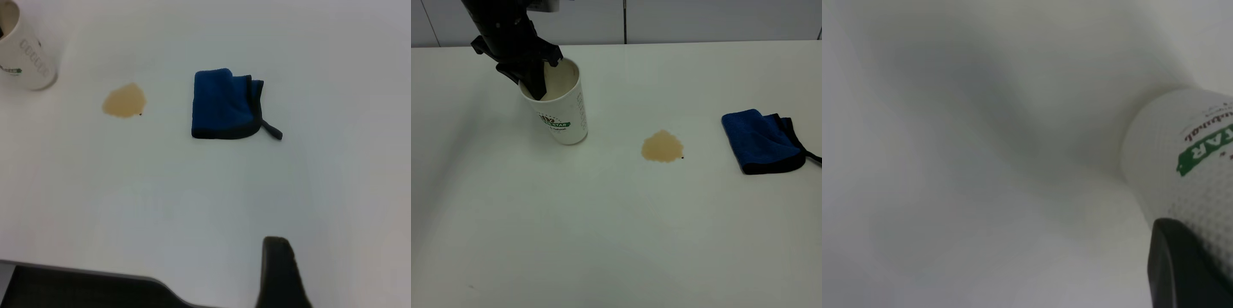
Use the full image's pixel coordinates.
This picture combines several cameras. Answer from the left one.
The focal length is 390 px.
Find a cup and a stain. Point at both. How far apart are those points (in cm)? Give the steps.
Cup: at (29, 61), depth: about 57.5 cm
Stain: at (124, 101), depth: about 61.5 cm
Offset in the image plane: about 14.1 cm
Depth offset = 61.5 - 57.5 = 4.0 cm
Straight-line distance = sqrt(offset in the image plane^2 + depth offset^2) = sqrt(14.1^2 + 4.0^2) = 14.7 cm
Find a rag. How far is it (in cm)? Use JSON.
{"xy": [221, 102], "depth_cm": 59.3}
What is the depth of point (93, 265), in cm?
47.6
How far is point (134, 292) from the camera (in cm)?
46.2
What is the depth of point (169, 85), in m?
0.630
